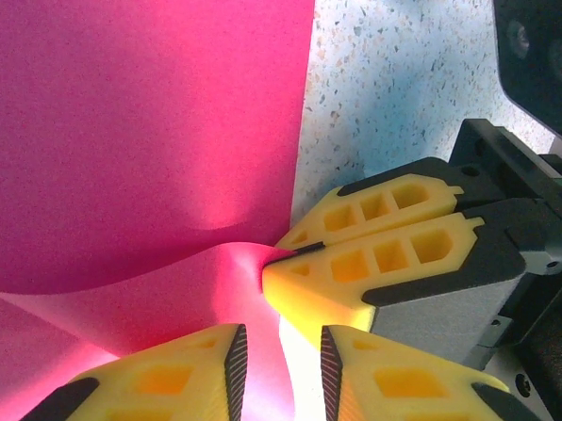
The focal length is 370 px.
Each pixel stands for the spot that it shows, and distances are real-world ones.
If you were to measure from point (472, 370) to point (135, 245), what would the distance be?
0.08 m

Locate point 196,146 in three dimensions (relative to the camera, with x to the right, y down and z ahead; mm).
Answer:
(-23, -18, 101)

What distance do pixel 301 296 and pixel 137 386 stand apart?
0.05 m

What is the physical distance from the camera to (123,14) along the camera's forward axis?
8.0 cm

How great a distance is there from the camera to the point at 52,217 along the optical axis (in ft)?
0.26

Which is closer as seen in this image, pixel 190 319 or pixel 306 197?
pixel 190 319

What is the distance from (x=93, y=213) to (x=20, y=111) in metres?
0.03

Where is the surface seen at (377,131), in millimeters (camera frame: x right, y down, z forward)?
(41, -34, 157)

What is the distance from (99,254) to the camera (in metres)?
0.09

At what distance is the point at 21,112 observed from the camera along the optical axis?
72 mm

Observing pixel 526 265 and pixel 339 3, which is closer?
pixel 526 265

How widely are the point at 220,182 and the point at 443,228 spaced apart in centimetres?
6.5

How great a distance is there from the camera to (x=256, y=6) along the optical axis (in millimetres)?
102

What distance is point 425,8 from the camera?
16.0cm

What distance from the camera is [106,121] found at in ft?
0.27

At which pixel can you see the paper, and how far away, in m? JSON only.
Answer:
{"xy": [139, 122], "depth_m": 0.088}

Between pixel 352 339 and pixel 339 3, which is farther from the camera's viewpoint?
pixel 339 3

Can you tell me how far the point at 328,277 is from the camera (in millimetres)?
104
